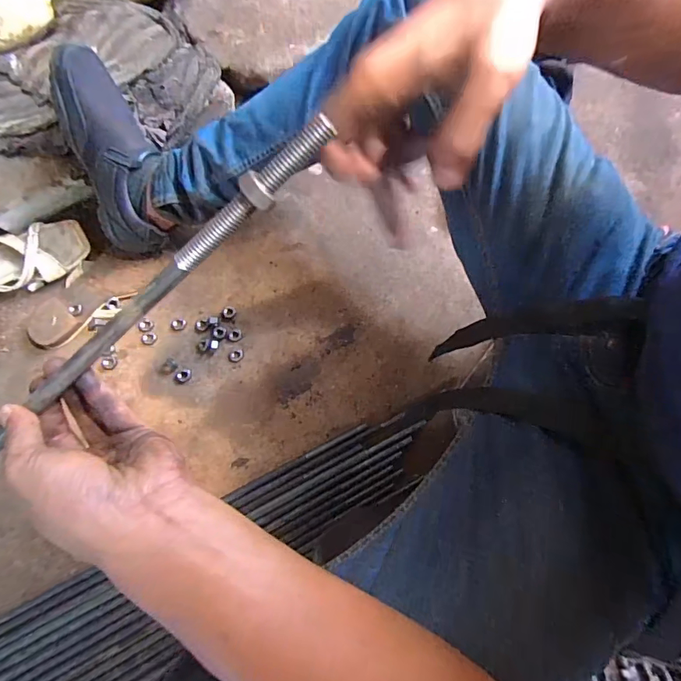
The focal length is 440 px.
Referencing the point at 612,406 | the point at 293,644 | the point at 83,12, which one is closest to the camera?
the point at 293,644

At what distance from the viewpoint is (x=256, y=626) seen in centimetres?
20.4

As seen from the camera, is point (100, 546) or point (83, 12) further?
point (83, 12)

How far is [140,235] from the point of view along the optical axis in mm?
624

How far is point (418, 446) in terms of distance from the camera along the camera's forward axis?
661 mm

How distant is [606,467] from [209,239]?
1.078ft

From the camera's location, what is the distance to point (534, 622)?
1.036 ft

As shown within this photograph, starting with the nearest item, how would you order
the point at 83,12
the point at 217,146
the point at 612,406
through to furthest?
the point at 612,406 < the point at 217,146 < the point at 83,12

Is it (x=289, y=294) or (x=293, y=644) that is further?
(x=289, y=294)

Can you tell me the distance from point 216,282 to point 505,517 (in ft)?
1.787

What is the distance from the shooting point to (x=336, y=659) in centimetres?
20.2

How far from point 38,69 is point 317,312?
1.830ft

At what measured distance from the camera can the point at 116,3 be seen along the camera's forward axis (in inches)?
27.18

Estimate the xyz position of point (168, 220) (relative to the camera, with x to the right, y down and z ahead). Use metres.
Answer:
(-0.248, -0.173, 0.638)

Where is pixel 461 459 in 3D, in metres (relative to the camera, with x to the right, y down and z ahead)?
(0.100, 0.098, 0.365)

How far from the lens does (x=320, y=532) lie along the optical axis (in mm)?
624

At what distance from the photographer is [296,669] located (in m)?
0.198

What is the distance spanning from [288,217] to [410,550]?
22.34 inches

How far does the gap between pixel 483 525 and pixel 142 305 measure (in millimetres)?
288

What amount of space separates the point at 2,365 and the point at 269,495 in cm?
45.1

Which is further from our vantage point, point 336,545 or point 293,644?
point 336,545

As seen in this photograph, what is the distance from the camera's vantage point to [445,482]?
356mm

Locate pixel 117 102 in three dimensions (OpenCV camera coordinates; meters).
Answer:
(-0.305, -0.325, 0.604)
